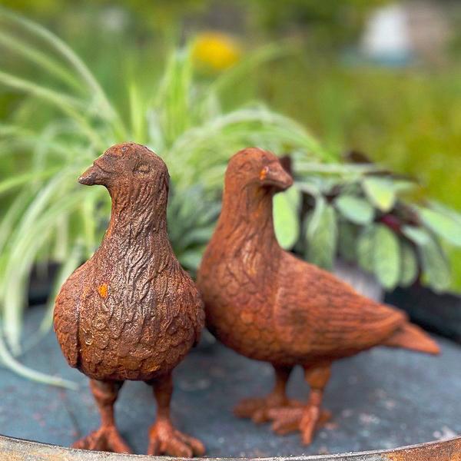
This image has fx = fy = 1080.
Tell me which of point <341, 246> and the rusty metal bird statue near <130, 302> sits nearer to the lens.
The rusty metal bird statue near <130, 302>
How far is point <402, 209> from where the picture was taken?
97.0 cm
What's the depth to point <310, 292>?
78.5 cm
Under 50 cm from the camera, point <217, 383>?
No
